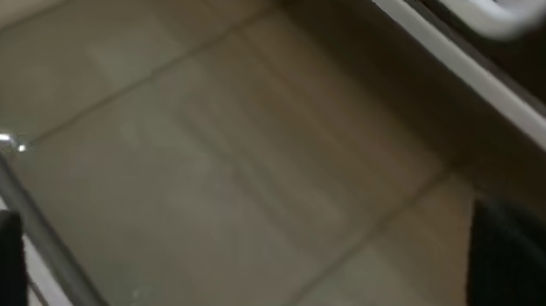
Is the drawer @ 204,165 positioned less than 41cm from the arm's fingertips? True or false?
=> true
